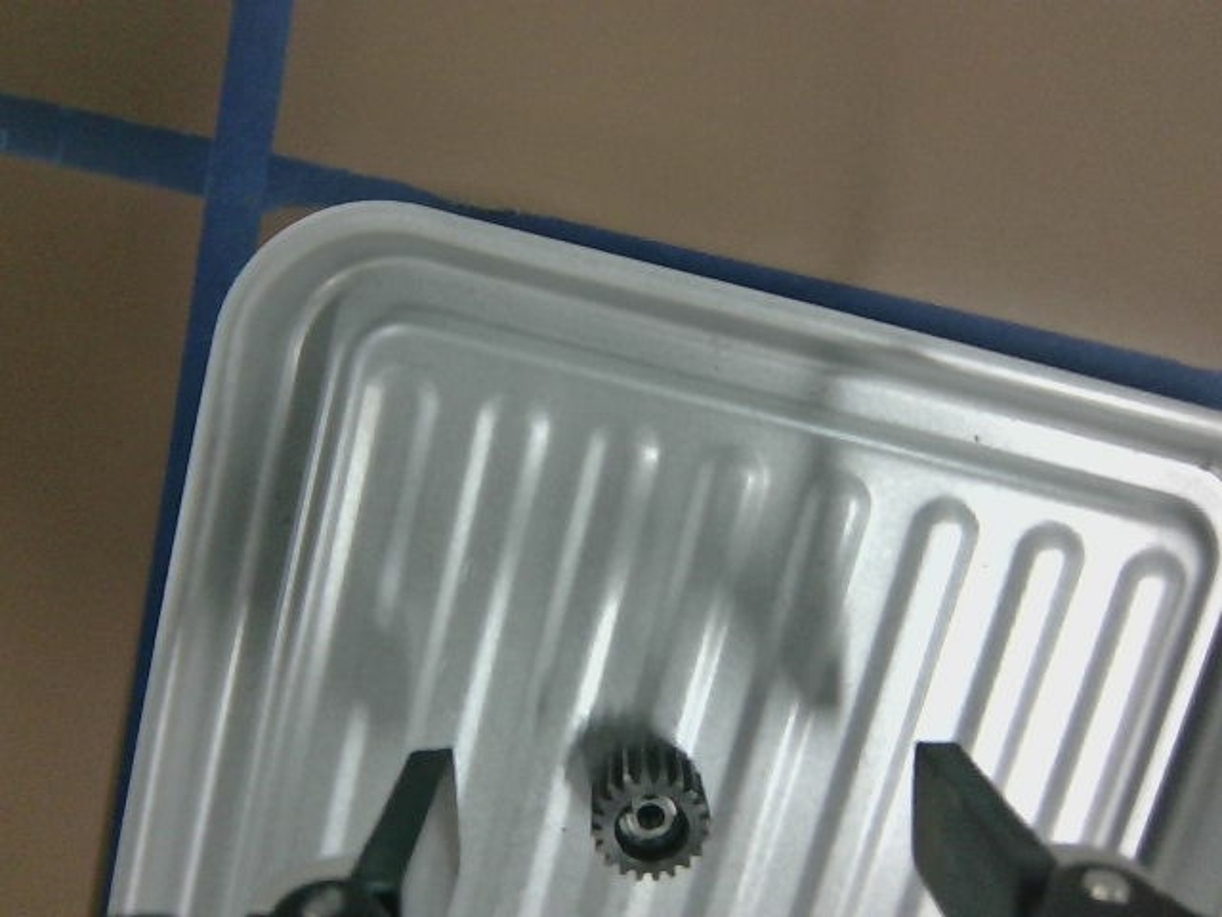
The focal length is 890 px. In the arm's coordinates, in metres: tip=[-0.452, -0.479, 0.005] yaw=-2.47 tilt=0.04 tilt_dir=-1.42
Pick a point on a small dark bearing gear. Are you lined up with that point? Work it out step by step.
Small dark bearing gear: pixel (652, 807)
Where the gripper would land: (680, 778)
Offset right in the image ≈ -0.005 m
Offset up in the image ≈ -0.006 m
Image right, in the arm's axes = (cos(yaw), sin(yaw)) = (cos(-2.47), sin(-2.47)) = (-0.783, -0.622)
Image up, in the arm's axes = (-sin(yaw), cos(yaw)) = (0.622, -0.783)
Move = offset right × image right + offset up × image up = -0.005 × (-0.783, -0.622) + (-0.006) × (0.622, -0.783) = (0.000, 0.008) m
New position = tip + move = (-0.452, -0.479) + (0.000, 0.008) = (-0.452, -0.471) m
Distance to move = √(0.000² + 0.008²) = 0.008 m
Lined up (within 0.02 m)? 0.008 < 0.02, so yes
